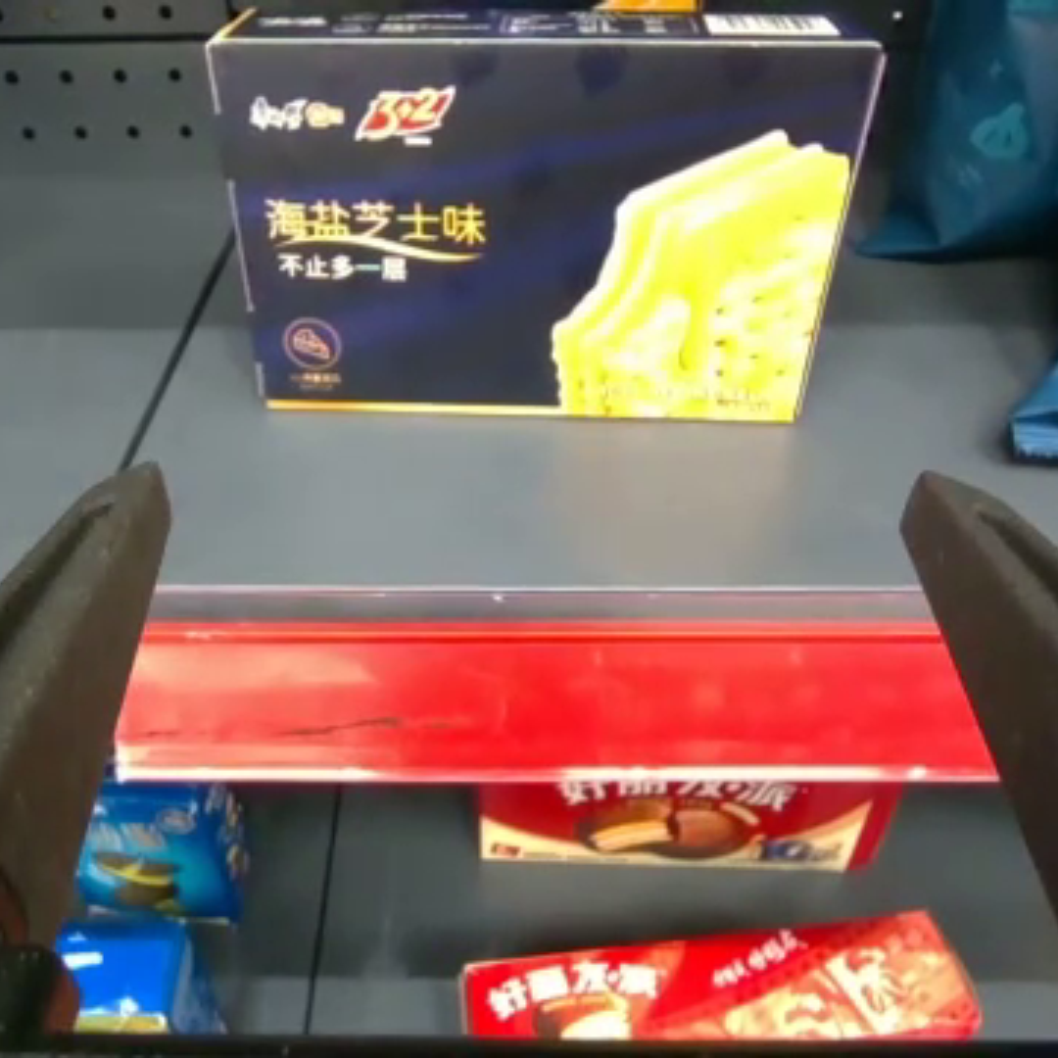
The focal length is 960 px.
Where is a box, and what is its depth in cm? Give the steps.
Location: (542, 186)
Edge pixels: (233, 208), (841, 219)
Size in the image = √((841 − 233)² + (219 − 208)²) = 608 px
Actual size ≈ 18.1 cm
Depth = focal length × actual size / size in the image = 960 × 18.1 / 608 = 28.6 cm
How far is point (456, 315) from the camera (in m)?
0.303
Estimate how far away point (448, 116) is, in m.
0.262
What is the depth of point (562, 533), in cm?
27.0
